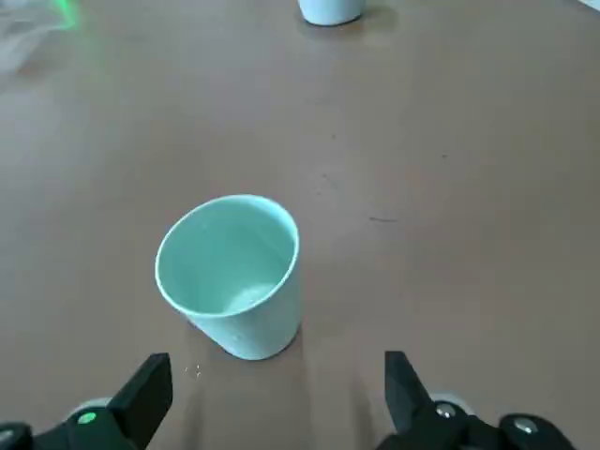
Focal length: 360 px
<question>Which of these two is further from the camera: the spot at pixel (540, 206), the spot at pixel (472, 150)?</question>
<answer>The spot at pixel (472, 150), by depth.</answer>
<question>Which of these two is further from the camera: the spot at pixel (380, 132), the spot at pixel (219, 393)?</question>
<answer>The spot at pixel (380, 132), by depth.</answer>
<question>Which of these two is further from the camera: the spot at pixel (353, 405), the spot at pixel (518, 432)?</question>
<answer>The spot at pixel (353, 405), by depth.</answer>
<question>The spot at pixel (57, 398) to the spot at pixel (219, 393), how far in metres? A rough figure will do.</question>
<answer>Roughly 0.11m in a straight line.</answer>
<question>Along the viewing direction, how far away is the spot at pixel (57, 398) in metres? A rough figure will do.</question>
<answer>0.23m from the camera.</answer>
<question>Please determine how far apart the spot at pixel (540, 206) and the spot at pixel (380, 132) are. Report lengths in metres. A rough figure will do.</question>
<answer>Looks like 0.16m.</answer>
